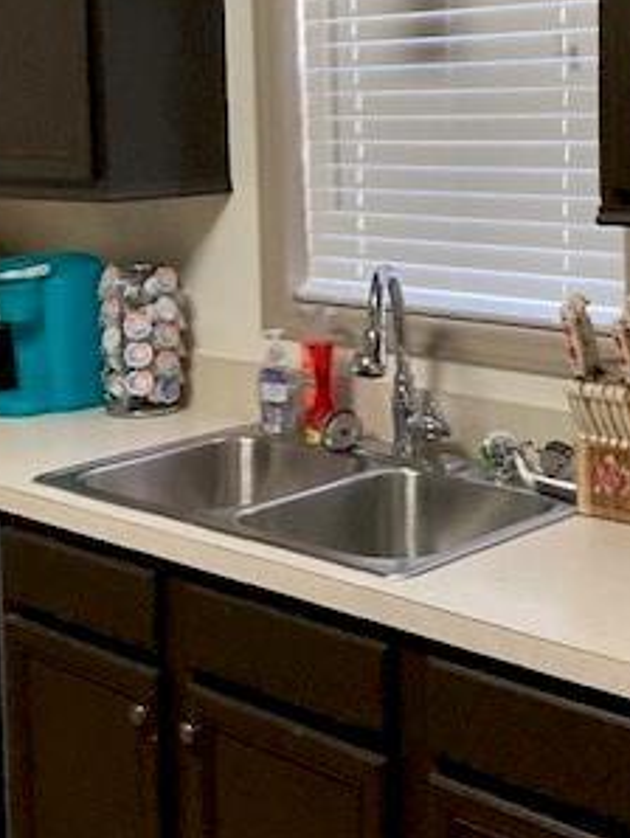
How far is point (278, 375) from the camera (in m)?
2.770
